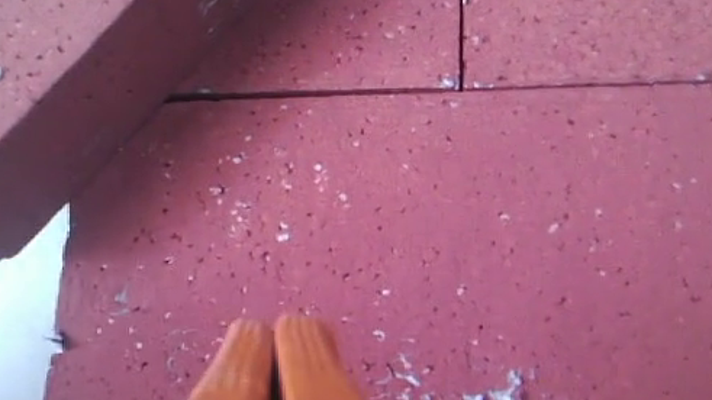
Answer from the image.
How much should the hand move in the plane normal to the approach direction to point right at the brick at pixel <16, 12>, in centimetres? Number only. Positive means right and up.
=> (-7.5, 4.5)
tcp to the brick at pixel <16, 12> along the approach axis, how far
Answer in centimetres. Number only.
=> 11.2
